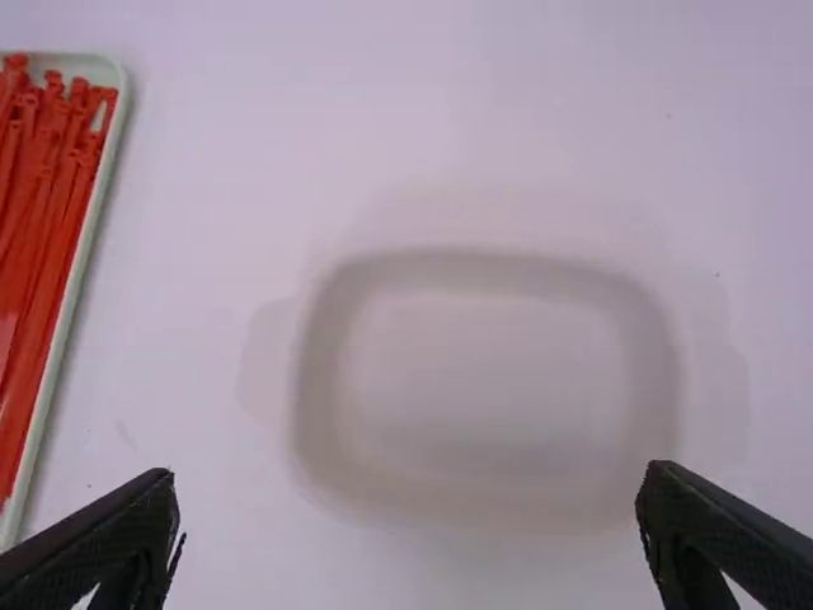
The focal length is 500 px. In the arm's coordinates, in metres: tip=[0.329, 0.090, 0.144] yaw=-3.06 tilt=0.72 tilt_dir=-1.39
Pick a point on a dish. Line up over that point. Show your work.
Dish: at (482, 369)
Spot straight below the gripper: (442, 461)
Error right in the picture ≈ 0.023 m
Error up in the picture ≈ 0.049 m
Picture right, in the arm's axes = (cos(yaw), sin(yaw)) = (cos(-3.06), sin(-3.06)) = (-0.997, -0.082)
Picture up, in the arm's axes = (-sin(yaw), cos(yaw)) = (0.082, -0.997)
Move = error right * picture right + error up * picture up = 0.023 * (-0.997, -0.082) + 0.049 * (0.082, -0.997) = (-0.019, -0.051) m
New position = tip + move = (0.329, 0.090) + (-0.019, -0.051) = (0.310, 0.039) m
Distance to move = sqrt((-0.019)^2 + (-0.051)^2) = 0.054 m
Lined up already (within 0.02 m)? 0.054 >= 0.02, so no
